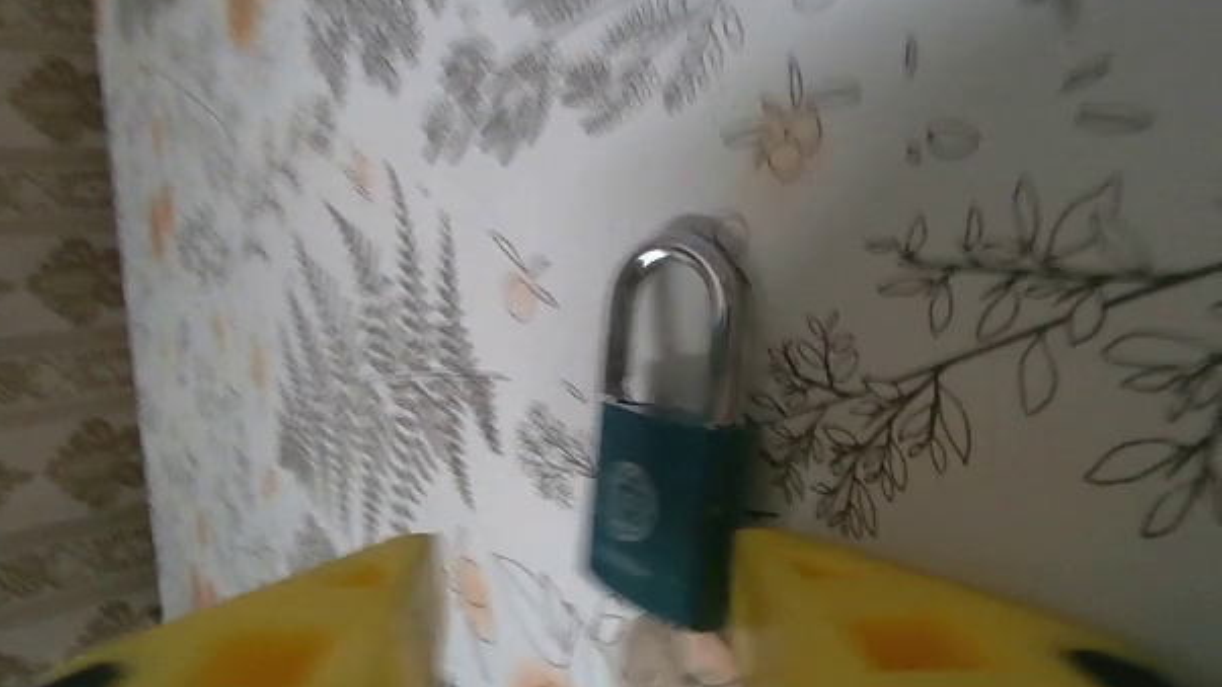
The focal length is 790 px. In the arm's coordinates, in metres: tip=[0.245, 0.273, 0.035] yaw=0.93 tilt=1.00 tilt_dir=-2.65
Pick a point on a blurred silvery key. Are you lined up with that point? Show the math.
Blurred silvery key: pixel (665, 683)
Spot straight below the gripper: (667, 541)
Error right in the image ~ -0.014 m
Error up in the image ~ -0.030 m
Image right, in the arm's axes = (cos(yaw), sin(yaw)) = (cos(0.93), sin(0.93)) = (0.598, 0.802)
Image up, in the arm's axes = (-sin(yaw), cos(yaw)) = (-0.802, 0.598)
Move = error right * image right + error up * image up = -0.014 * (0.598, 0.802) + (-0.030) * (-0.802, 0.598) = (0.016, -0.029) m
New position = tip + move = (0.245, 0.273) + (0.016, -0.029) = (0.261, 0.244) m
Distance to move = sqrt(0.016**2 + (-0.029)**2) = 0.033 m
Lined up (within 0.02 m)? 0.033 >= 0.02, so no
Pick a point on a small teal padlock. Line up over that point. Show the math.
Small teal padlock: pixel (665, 515)
Spot straight below the gripper: (667, 541)
Error right in the image ~ -0.001 m
Error up in the image ~ 0.003 m
Image right, in the arm's axes = (cos(yaw), sin(yaw)) = (cos(0.93), sin(0.93)) = (0.598, 0.802)
Image up, in the arm's axes = (-sin(yaw), cos(yaw)) = (-0.802, 0.598)
Move = error right * image right + error up * image up = -0.001 * (0.598, 0.802) + 0.003 * (-0.802, 0.598) = (-0.003, 0.001) m
New position = tip + move = (0.245, 0.273) + (-0.003, 0.001) = (0.242, 0.274) m
Distance to move = sqrt((-0.003)**2 + 0.001**2) = 0.003 m
Lined up before moving (within 0.02 m)? 0.003 < 0.02, so yes
